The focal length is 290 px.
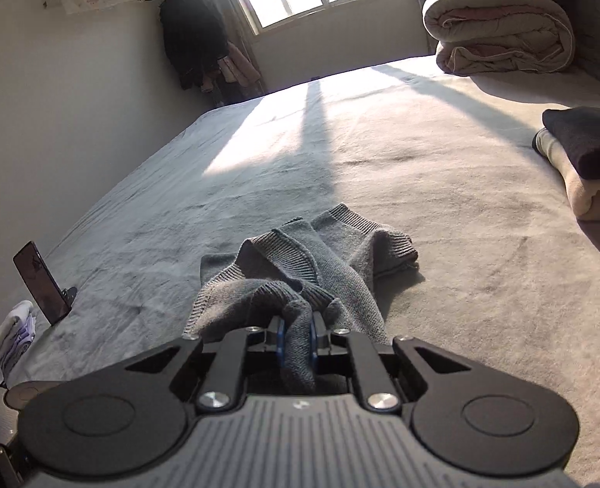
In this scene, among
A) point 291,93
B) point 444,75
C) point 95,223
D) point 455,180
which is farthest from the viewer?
point 291,93

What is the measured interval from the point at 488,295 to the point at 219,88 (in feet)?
8.97

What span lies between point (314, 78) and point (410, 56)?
33.62 inches

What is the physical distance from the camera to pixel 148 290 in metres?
0.35

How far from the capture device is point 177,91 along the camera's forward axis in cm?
211.6

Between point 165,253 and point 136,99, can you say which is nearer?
point 165,253

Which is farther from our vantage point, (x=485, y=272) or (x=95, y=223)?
(x=95, y=223)

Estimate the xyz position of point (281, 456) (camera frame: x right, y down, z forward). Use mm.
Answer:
(-3, 38, 41)

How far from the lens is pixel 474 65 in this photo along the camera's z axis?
0.60 metres

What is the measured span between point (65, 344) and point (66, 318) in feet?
0.30

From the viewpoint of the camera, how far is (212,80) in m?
2.17

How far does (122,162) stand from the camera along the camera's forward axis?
169.5 cm

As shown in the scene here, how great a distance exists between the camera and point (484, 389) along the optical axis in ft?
0.17

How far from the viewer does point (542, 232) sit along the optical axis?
0.609 ft

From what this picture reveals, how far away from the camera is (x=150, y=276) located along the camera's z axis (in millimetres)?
375

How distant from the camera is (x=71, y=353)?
0.984 feet

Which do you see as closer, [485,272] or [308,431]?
[308,431]

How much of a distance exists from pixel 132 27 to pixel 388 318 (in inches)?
109.65

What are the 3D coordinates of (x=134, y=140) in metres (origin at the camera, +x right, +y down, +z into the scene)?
(-1.227, -0.771, 1.773)

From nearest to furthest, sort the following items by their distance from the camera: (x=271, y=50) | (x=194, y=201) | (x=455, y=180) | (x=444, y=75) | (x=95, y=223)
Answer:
1. (x=455, y=180)
2. (x=194, y=201)
3. (x=444, y=75)
4. (x=95, y=223)
5. (x=271, y=50)

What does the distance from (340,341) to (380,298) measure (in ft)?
0.43

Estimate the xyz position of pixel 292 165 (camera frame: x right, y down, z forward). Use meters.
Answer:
(-0.013, -0.134, 0.479)

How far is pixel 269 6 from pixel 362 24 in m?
0.90
